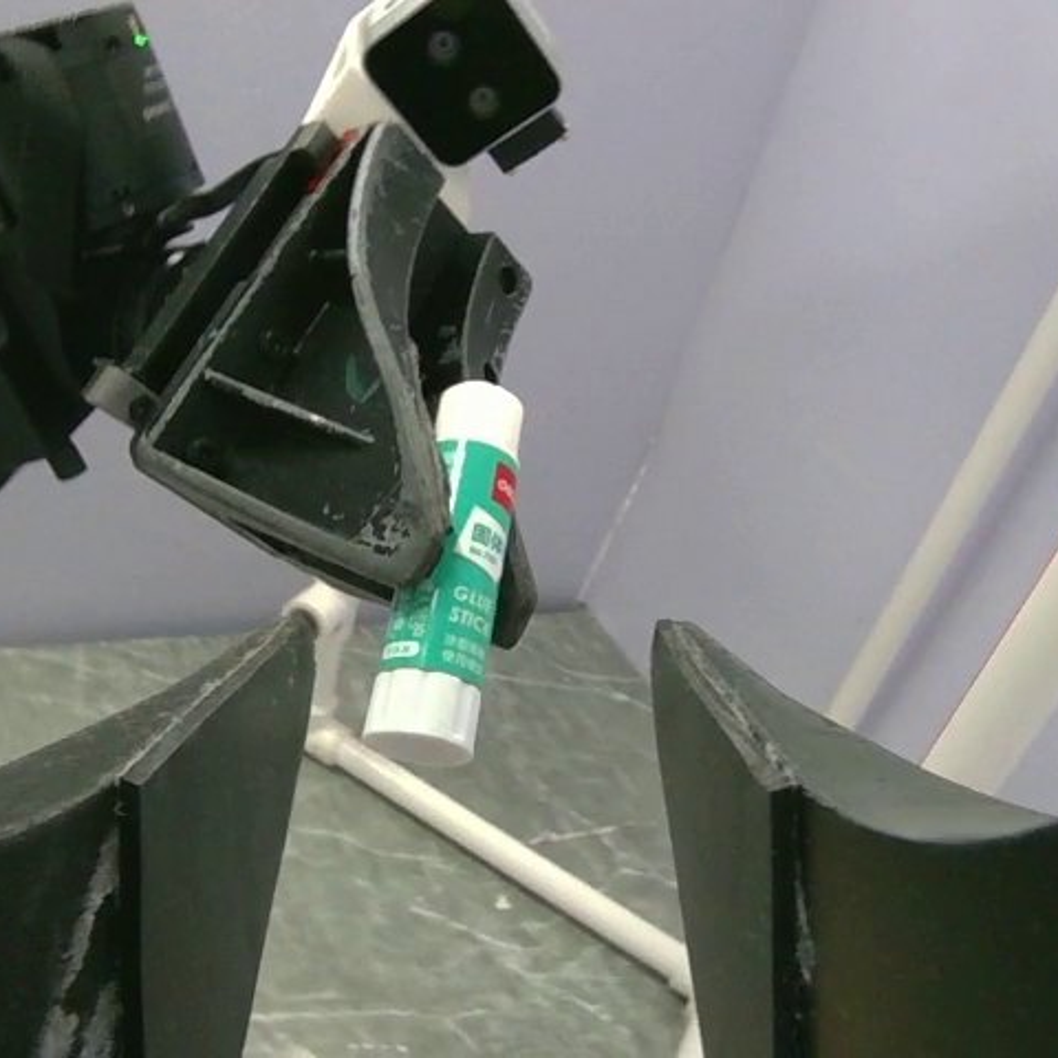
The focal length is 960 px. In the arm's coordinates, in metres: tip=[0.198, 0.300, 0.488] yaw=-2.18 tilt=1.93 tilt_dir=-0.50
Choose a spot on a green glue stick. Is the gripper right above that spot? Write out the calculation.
Green glue stick: pixel (435, 662)
Going straight down, the gripper lands at: (445, 758)
Gap right in the image ≈ -0.006 m
Gap up in the image ≈ 0.013 m
Image right, in the arm's axes = (cos(yaw), sin(yaw)) = (cos(-2.18), sin(-2.18)) = (-0.572, -0.820)
Image up, in the arm's axes = (-sin(yaw), cos(yaw)) = (0.820, -0.572)
Move = gap right * image right + gap up * image up = -0.006 * (-0.572, -0.820) + 0.013 * (0.820, -0.572) = (0.014, -0.003) m
Goal = tip + move = (0.198, 0.300) + (0.014, -0.003) = (0.212, 0.297) m
Length of the move = sqrt(0.014^2 + (-0.003)^2) = 0.014 m
Lined up (within 0.02 m)? 0.014 < 0.02, so yes
